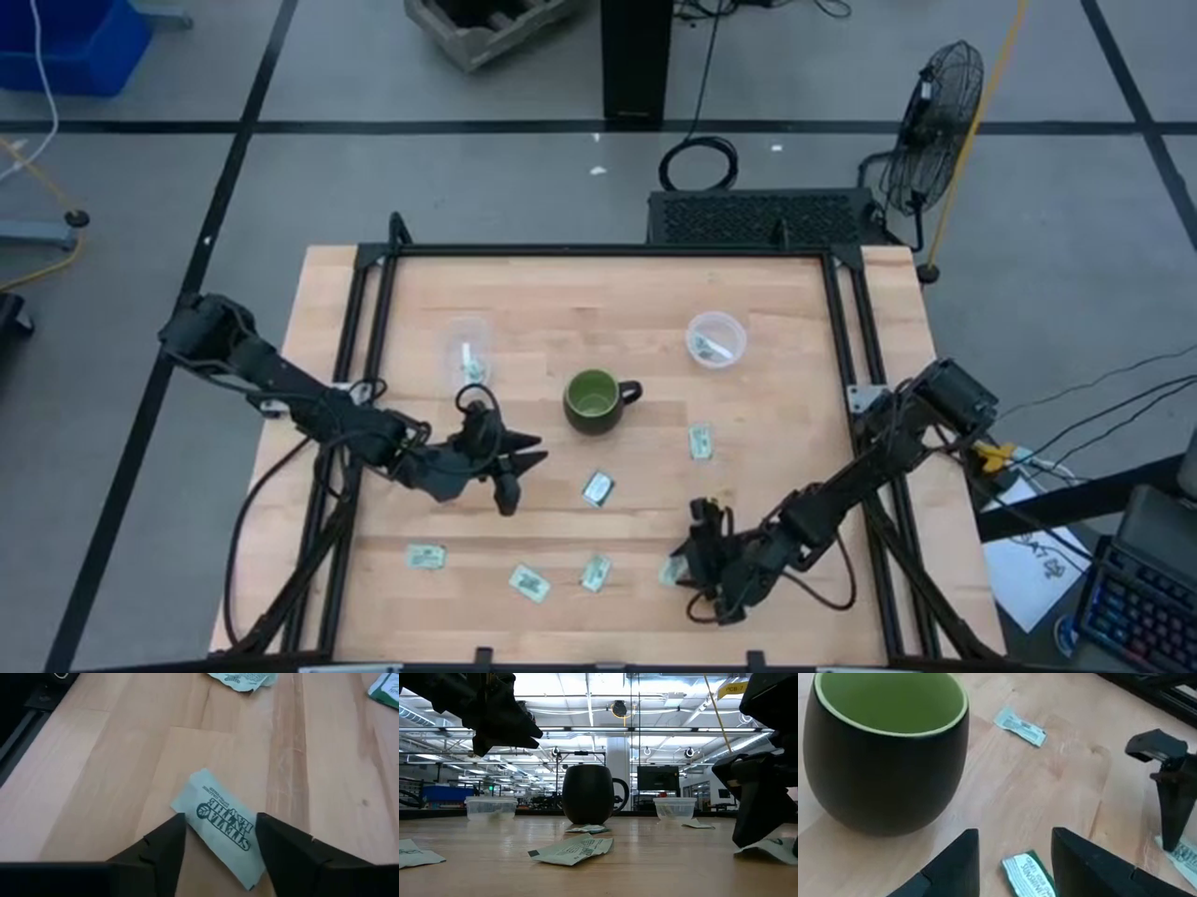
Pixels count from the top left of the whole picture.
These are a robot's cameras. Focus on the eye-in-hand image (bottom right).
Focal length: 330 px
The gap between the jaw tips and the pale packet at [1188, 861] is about 0.296 meters.
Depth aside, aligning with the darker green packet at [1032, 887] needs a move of 0.027 meters right and 0.105 meters down.
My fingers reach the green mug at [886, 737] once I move 0.058 meters left, 0.019 meters up and 0.064 meters forward.
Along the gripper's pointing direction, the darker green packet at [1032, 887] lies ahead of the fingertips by 0.111 meters.
